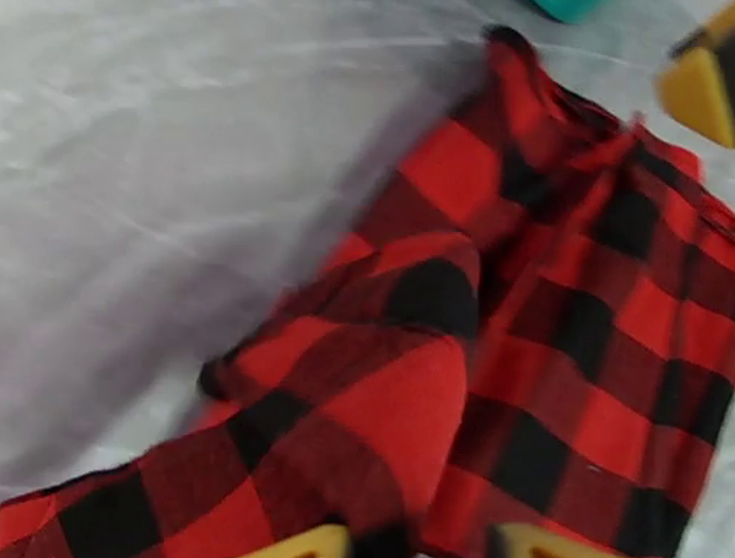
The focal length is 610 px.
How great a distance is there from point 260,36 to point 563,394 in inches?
9.98

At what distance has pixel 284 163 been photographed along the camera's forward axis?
303mm

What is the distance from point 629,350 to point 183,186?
24.0cm

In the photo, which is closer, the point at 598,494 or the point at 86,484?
the point at 86,484

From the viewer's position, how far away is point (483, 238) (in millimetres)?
294

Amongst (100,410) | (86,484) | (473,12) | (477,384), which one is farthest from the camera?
(473,12)

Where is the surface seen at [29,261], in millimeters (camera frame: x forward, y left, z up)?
(252, 159, 6)

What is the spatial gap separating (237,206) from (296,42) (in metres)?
0.113

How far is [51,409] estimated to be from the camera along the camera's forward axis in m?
0.231

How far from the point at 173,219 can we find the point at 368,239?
0.093 metres

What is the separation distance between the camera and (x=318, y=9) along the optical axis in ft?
1.142

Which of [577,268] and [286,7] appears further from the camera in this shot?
[286,7]

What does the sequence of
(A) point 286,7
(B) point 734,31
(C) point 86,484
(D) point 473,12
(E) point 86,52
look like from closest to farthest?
(B) point 734,31
(C) point 86,484
(E) point 86,52
(A) point 286,7
(D) point 473,12

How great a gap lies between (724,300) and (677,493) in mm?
127

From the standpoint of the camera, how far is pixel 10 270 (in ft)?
0.812

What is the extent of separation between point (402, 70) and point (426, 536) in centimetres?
25.4

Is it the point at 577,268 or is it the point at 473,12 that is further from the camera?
the point at 473,12

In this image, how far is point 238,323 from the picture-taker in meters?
0.267

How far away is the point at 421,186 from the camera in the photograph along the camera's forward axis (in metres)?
0.284

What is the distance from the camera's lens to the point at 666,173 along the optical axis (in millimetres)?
326

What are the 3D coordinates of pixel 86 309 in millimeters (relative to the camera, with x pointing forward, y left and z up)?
(252, 127, -15)

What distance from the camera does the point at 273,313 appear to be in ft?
0.892

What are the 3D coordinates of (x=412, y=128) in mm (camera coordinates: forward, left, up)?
(330, -24, 83)
